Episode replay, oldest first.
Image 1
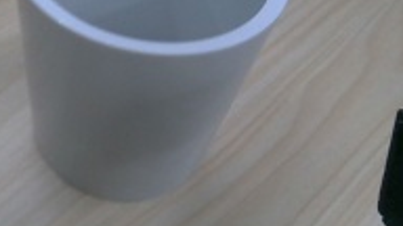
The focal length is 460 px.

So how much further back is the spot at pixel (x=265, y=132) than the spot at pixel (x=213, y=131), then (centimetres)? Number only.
5
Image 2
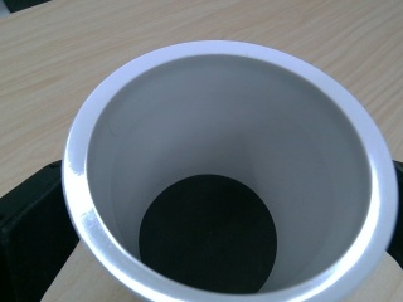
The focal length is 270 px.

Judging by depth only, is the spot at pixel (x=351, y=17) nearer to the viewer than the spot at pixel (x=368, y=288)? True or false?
false
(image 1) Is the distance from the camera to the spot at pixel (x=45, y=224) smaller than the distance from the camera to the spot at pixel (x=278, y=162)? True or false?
true
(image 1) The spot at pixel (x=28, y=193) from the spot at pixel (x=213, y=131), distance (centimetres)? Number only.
8
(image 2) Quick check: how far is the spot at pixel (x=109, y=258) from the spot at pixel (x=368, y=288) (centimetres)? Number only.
15
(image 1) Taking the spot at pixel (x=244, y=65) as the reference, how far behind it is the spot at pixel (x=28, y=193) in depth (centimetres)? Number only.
3
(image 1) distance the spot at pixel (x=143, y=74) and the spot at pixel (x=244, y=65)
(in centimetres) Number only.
4
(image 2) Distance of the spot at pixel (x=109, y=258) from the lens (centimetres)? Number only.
5
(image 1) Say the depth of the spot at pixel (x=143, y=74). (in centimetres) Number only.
13
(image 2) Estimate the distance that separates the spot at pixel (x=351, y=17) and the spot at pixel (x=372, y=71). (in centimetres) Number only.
9
